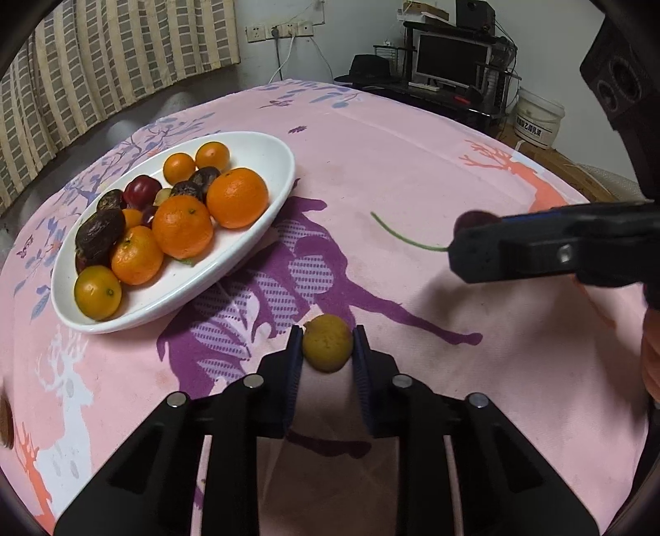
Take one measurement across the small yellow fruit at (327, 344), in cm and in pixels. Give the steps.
Real size ≈ 2.9 cm
Edges: (325, 373), (330, 313)
Size in the image = √((330 − 325)² + (373 − 313)²) = 60 px
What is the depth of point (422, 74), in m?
1.042
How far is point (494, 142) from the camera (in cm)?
27.3
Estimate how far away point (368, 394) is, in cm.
7.6
